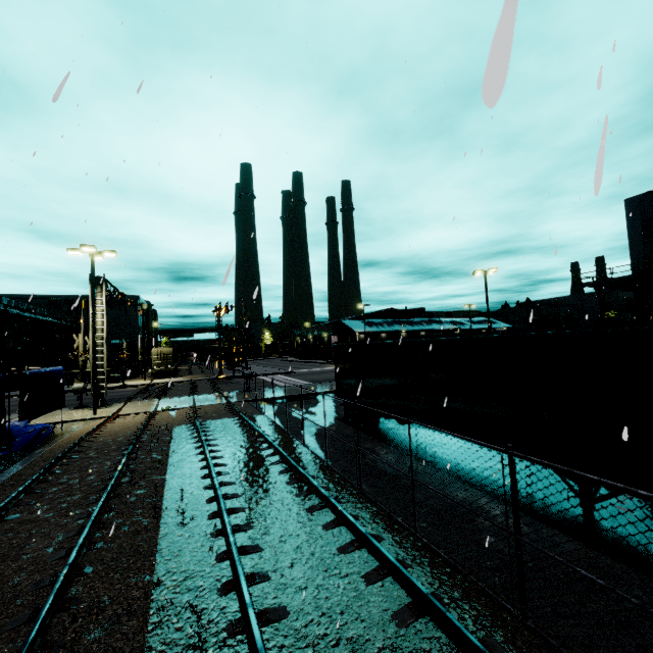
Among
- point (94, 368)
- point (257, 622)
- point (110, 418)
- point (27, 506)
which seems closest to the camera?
point (257, 622)

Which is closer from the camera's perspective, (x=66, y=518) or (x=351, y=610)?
(x=351, y=610)

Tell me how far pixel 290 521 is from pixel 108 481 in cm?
587

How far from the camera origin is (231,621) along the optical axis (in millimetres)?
4109

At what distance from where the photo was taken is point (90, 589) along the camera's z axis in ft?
15.9

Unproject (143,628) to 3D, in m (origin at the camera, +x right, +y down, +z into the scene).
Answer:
(-2.22, 3.65, 3.95)

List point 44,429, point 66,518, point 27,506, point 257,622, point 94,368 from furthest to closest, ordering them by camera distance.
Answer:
point 94,368 > point 44,429 > point 27,506 > point 66,518 > point 257,622

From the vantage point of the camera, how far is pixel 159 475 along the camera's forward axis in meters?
9.44

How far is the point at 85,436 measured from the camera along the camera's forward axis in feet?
44.5

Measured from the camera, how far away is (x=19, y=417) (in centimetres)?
1237

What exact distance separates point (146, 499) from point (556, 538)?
892 cm

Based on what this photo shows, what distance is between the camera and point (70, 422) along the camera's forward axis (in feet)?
59.6

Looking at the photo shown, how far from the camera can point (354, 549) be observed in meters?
5.44

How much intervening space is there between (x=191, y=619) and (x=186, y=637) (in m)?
0.27

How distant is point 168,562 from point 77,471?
6.52 m

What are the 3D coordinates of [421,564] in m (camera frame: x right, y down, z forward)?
(1.48, 3.71, 5.08)

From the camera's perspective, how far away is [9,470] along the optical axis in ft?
35.3

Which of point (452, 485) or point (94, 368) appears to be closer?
point (452, 485)

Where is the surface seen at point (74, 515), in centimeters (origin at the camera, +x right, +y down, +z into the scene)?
(-550, 414, 714)

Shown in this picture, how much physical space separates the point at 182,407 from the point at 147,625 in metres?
17.5

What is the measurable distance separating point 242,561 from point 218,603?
33.8 inches

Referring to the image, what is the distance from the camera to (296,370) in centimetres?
4916

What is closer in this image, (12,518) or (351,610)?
(351,610)
